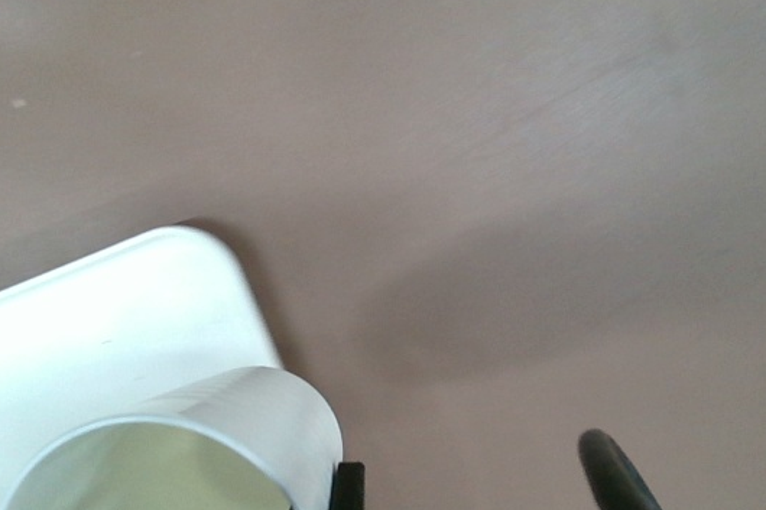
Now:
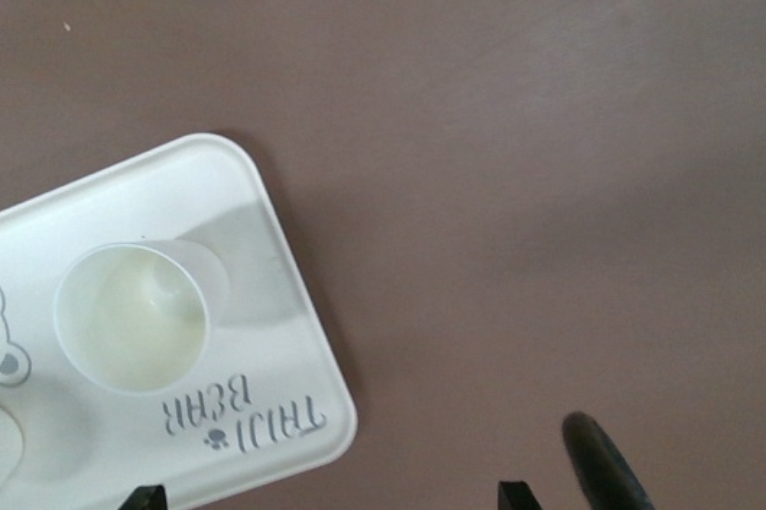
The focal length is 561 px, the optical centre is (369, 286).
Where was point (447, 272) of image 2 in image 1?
[464, 383]
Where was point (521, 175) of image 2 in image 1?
[553, 271]
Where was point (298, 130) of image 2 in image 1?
[287, 220]
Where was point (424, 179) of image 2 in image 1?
[436, 276]
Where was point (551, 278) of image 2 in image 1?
[589, 390]
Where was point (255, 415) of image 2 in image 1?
out of view
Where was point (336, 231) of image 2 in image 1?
[332, 336]
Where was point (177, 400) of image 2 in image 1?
out of view
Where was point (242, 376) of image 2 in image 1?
hidden
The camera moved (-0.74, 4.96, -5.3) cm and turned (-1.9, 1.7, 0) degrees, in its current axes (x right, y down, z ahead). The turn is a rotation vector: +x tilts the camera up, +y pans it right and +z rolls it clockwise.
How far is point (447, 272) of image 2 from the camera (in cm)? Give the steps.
In image 1: (464, 383)
Lens distortion: small
Corrected for the turn = (464, 383) rotated by (1.9, -1.7, 0) degrees = (447, 364)
Disparity in y = 364 - 272 = 92 px
Pixels from centre = 364 - 286 = 78 px
Depth = (focal length * move down - pixels from centre * move ahead) / disparity = (561 * 4.96 - 78 * (-5.3)) / 92 = (2782.56 - (-413.4)) / 92 = 3195.96 / 92 = 34.7 cm
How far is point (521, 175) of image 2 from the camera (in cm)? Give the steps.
In image 1: (553, 271)
Lens distortion: small
Corrected for the turn = (553, 271) rotated by (1.9, -1.7, 0) degrees = (535, 253)
Disparity in y = 253 - 175 = 78 px
Pixels from centre = 253 - 286 = -33 px
Depth = (focal length * move down - pixels from centre * move ahead) / disparity = (561 * 4.96 - (-33) * (-5.3)) / 78 = (2782.56 - 174.9) / 78 = 2607.66 / 78 = 33.4 cm
